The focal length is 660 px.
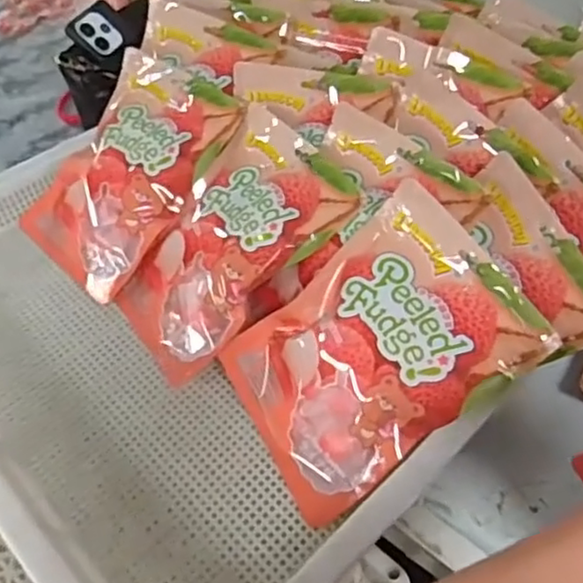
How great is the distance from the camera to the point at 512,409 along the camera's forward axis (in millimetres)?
562

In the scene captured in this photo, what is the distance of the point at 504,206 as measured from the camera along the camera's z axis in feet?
1.61

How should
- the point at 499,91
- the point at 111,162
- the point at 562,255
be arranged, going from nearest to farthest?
1. the point at 562,255
2. the point at 499,91
3. the point at 111,162

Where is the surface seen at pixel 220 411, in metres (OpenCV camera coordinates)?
(-0.055, 0.093, 0.529)

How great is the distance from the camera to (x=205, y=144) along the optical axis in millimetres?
596

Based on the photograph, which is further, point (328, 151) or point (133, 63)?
point (133, 63)

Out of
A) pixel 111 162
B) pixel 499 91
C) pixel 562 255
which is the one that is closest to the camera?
pixel 562 255

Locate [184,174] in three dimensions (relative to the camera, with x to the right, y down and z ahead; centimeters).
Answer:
(-9.7, -10.7, 60.1)

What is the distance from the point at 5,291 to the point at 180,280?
17.8cm

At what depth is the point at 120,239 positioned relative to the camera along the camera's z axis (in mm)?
612

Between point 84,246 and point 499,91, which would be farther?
point 84,246

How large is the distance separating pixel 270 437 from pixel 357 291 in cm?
12.9

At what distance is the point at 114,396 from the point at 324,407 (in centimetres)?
17.8

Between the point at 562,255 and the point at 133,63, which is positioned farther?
the point at 133,63

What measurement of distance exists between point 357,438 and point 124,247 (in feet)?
0.93

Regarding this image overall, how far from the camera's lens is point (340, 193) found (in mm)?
529

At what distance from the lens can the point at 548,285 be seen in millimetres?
460

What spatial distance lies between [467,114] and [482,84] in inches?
1.45

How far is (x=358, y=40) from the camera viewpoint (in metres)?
0.63

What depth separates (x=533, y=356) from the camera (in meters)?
0.43

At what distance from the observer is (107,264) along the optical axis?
61.5 centimetres

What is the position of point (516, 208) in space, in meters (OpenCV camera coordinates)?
(0.171, -0.063, 0.489)
